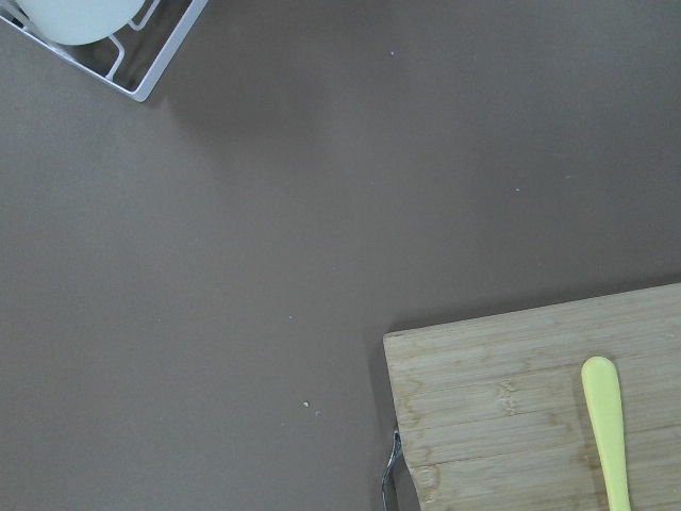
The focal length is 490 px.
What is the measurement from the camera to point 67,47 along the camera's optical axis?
37.0 cm

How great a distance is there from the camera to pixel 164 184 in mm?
366

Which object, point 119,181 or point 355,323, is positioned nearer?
point 355,323

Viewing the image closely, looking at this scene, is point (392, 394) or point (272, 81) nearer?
point (392, 394)

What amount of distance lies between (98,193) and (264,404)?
19.8 centimetres

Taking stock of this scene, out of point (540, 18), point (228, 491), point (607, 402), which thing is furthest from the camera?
point (540, 18)

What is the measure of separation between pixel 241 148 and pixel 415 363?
0.650ft

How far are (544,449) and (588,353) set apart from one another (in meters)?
0.067

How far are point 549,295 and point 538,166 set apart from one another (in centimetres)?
9.1

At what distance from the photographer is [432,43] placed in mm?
366

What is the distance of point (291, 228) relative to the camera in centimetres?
35.6

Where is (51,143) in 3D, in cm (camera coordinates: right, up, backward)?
(-22.0, 8.8, -37.6)

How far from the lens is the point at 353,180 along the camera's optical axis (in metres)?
0.357

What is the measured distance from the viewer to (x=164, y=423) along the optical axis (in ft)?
1.130

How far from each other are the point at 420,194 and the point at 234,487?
0.239m

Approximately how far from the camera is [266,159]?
0.364 metres

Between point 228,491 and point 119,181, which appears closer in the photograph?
point 228,491

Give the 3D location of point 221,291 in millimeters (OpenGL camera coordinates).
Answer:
(-85, -23, -353)

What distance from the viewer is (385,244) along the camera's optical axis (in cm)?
35.0

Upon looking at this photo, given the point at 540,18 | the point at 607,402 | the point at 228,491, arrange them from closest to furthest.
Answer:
the point at 607,402 → the point at 228,491 → the point at 540,18

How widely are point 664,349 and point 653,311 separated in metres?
0.025

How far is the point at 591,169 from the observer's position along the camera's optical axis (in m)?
0.347

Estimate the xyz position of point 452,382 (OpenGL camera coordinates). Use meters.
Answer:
(0.072, -0.081, -0.321)
